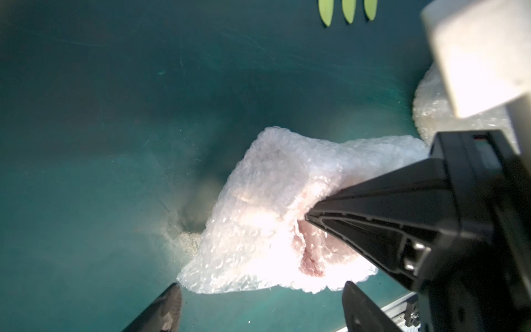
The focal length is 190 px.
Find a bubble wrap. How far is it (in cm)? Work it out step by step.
Pixel: (260, 247)
Endpoints: (298, 288), (307, 137)
Size in pixels = √((307 − 298)² + (288 − 137)²) = 151 px
Physical size ≈ 10.6 cm
Depth = focal length × physical size ÷ size in pixels = 190 × 10.6 ÷ 151 = 13.3 cm
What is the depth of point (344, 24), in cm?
18.0
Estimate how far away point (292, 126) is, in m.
0.19
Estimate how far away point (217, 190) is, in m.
0.18
